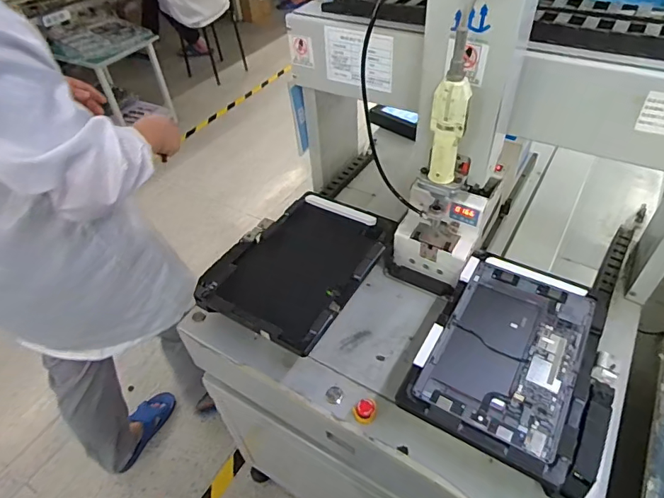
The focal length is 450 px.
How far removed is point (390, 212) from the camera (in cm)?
90.4

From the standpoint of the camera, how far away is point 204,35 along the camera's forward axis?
261.7cm

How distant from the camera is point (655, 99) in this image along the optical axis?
51.6 centimetres

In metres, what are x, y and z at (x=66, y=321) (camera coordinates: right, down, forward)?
(-0.433, 0.118, 0.728)

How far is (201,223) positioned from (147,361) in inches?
22.54

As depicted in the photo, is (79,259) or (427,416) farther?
(79,259)

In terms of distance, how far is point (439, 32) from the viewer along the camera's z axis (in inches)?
20.49

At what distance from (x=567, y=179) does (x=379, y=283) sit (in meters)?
0.458

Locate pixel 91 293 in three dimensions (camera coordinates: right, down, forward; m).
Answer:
(-0.382, 0.070, 0.710)

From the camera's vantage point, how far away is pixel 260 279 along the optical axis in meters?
0.704

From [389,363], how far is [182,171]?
175.6 cm

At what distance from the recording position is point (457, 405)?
53.1 cm

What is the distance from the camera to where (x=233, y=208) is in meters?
1.834

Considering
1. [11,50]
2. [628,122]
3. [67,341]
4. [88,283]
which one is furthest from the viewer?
[67,341]

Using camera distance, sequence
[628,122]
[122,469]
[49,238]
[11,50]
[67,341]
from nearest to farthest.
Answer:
1. [11,50]
2. [628,122]
3. [49,238]
4. [67,341]
5. [122,469]

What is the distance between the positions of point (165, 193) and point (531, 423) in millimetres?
1730

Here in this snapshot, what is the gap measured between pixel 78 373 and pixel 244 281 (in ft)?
1.629

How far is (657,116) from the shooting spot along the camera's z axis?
0.525m

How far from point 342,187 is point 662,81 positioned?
1.941 ft

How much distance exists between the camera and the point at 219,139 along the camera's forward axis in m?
2.343

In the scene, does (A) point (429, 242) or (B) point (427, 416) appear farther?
(A) point (429, 242)

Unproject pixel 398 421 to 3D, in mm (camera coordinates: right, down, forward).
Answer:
(89, 233, 602)

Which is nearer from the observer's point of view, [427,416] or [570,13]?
[427,416]
